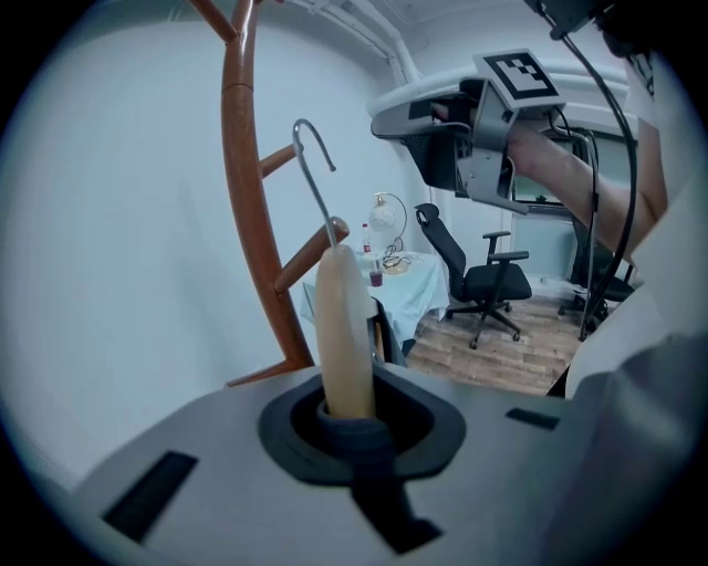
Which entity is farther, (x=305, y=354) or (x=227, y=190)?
(x=227, y=190)

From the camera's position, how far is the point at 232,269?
63.0 centimetres

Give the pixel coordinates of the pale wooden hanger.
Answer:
(345, 322)

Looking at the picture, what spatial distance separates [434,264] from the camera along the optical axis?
2.735 feet

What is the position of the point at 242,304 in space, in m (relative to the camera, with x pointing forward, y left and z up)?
(0.681, 0.512, -0.108)

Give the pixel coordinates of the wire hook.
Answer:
(309, 178)

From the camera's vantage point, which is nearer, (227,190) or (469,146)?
(469,146)

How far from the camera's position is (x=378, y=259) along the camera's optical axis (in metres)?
0.722

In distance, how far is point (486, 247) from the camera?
4.360 feet

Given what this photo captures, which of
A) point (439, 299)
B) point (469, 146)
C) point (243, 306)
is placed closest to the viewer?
point (469, 146)

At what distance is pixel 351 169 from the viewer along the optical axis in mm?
1046

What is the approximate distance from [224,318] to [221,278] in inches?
7.20

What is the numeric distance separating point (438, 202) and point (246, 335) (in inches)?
70.22

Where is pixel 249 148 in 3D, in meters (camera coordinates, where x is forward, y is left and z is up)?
(0.106, 0.090, 0.114)

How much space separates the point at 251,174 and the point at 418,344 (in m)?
1.292

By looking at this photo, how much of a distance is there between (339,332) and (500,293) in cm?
118.6

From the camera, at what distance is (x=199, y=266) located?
523 millimetres

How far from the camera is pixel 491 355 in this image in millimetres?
865

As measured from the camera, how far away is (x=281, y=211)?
0.759 m
